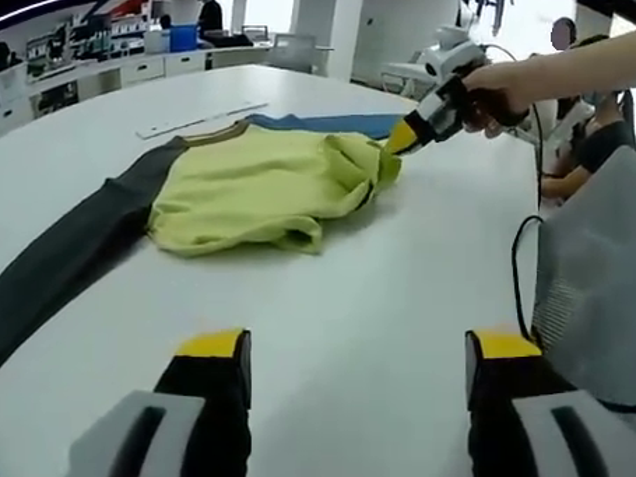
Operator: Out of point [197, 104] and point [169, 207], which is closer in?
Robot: point [169, 207]
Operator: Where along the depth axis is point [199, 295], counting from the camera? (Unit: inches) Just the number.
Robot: 8
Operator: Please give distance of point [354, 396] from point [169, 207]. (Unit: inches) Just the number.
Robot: 9
